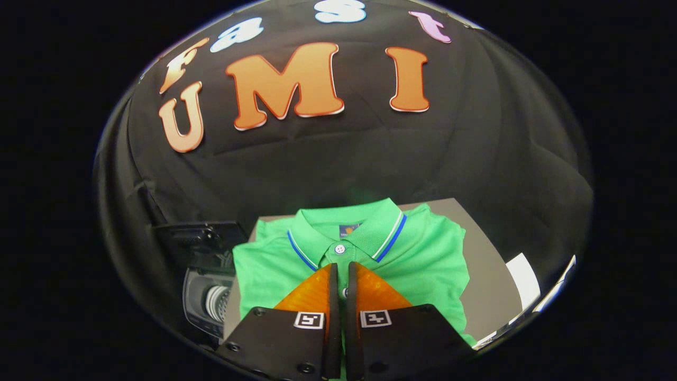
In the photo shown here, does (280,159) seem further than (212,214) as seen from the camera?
No

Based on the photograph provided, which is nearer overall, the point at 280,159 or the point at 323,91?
the point at 323,91

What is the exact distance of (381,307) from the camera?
73 millimetres

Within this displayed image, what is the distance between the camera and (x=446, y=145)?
56.6 cm

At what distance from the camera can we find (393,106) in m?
0.48

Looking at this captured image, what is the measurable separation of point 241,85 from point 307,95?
248mm

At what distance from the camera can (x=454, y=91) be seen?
42.8 cm

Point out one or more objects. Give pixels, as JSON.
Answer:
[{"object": "grey tabletop", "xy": [483, 274]}, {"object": "folded green polo shirt", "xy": [412, 259]}, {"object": "white sheet", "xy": [524, 283]}, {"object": "dark washing machine", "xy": [209, 301]}]

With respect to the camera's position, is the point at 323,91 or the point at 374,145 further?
the point at 374,145

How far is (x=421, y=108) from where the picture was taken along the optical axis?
0.48m

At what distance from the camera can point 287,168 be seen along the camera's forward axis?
592 mm

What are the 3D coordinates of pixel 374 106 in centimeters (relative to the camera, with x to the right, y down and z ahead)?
(10.0, -32.3, 48.0)

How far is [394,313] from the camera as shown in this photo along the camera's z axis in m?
0.06

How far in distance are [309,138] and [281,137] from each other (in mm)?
96

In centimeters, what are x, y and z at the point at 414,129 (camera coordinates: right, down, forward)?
(25.5, -25.7, 53.2)

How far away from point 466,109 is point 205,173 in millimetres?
1146

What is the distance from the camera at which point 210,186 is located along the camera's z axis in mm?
598

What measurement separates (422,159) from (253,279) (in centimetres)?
66.5
